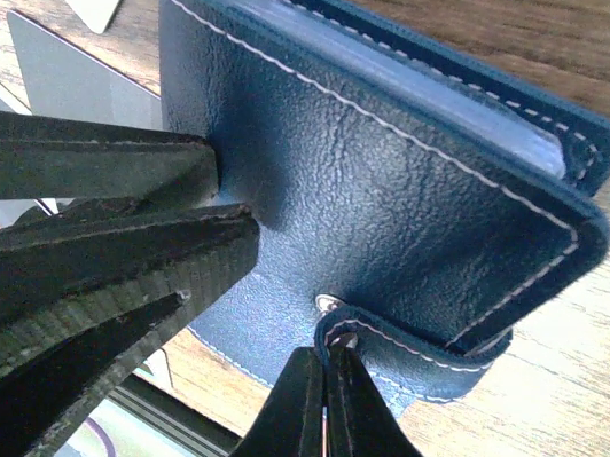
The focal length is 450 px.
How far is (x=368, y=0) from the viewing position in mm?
68

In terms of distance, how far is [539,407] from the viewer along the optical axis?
112mm

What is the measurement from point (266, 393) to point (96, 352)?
0.448 ft

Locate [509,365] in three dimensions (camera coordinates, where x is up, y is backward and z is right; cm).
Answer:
(-3.3, -10.7, 4.9)

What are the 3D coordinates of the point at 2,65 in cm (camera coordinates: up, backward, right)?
(4.8, -13.2, -8.9)

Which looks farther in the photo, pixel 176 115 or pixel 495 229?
pixel 176 115

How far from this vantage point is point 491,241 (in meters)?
0.062

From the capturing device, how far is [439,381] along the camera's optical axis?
0.087 m

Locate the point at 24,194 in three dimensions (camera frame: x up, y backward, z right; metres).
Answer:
(0.005, -0.068, -0.042)

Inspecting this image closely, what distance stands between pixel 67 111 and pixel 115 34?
0.040 metres

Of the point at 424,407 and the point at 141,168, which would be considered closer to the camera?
the point at 141,168

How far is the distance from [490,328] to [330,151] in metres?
0.038

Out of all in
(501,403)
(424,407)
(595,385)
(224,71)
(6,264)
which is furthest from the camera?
(424,407)

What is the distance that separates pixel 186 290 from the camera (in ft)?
0.236

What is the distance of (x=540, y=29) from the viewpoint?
59mm

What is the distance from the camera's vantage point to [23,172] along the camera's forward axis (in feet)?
0.212

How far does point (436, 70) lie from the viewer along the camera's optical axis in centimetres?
6.6

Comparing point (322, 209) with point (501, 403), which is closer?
point (322, 209)

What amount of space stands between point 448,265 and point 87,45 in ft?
0.322

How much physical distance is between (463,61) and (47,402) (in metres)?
0.083

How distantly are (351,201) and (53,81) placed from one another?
0.100 metres

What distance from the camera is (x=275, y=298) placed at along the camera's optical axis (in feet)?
0.344

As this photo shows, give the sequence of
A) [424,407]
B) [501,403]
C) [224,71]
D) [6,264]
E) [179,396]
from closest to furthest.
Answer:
1. [6,264]
2. [224,71]
3. [501,403]
4. [424,407]
5. [179,396]
